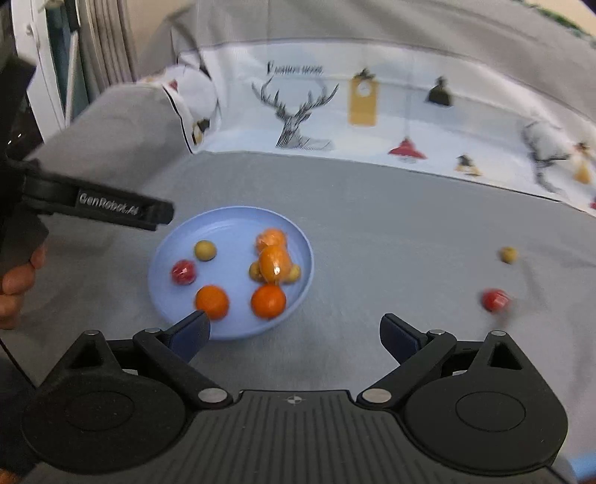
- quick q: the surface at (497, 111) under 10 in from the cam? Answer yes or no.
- No
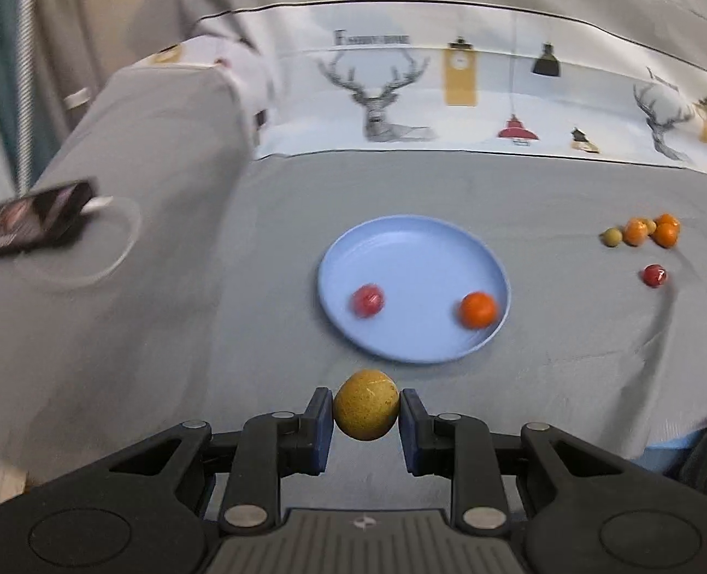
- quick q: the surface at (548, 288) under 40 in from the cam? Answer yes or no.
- Yes
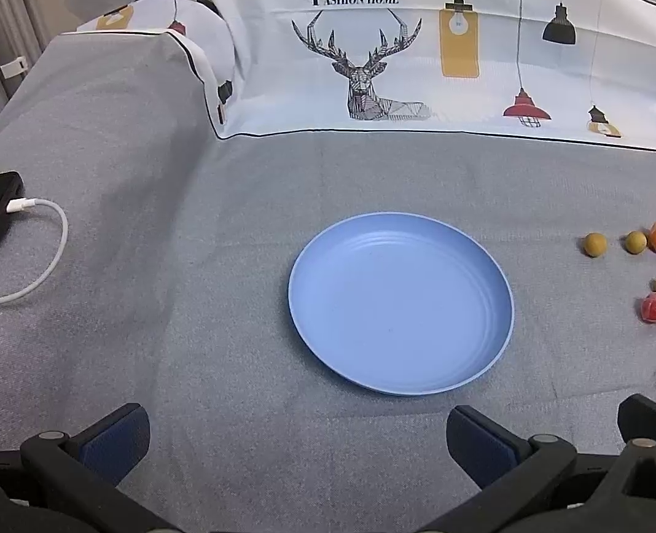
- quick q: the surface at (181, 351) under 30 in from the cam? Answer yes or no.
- Yes
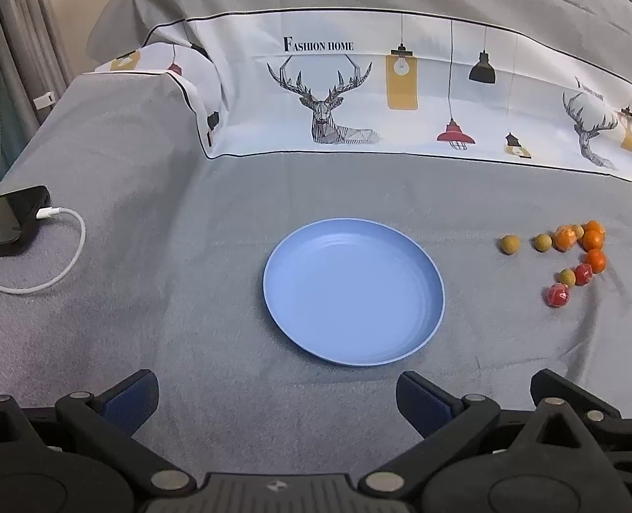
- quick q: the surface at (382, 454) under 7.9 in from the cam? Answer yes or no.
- No
